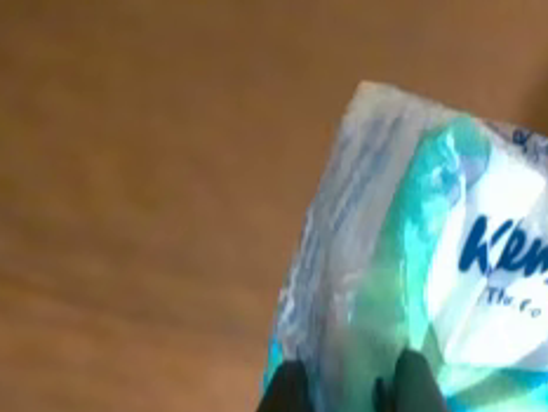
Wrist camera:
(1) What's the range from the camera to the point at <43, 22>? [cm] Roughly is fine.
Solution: It's 34 cm away.
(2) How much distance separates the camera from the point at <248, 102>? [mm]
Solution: Looks like 356 mm.
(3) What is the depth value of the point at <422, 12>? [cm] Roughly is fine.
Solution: It's roughly 36 cm from the lens.
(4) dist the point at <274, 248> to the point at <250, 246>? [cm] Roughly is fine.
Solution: Estimated: 1 cm.
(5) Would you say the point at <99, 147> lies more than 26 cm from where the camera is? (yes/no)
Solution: yes
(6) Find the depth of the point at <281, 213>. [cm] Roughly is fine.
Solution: I'd estimate 36 cm.
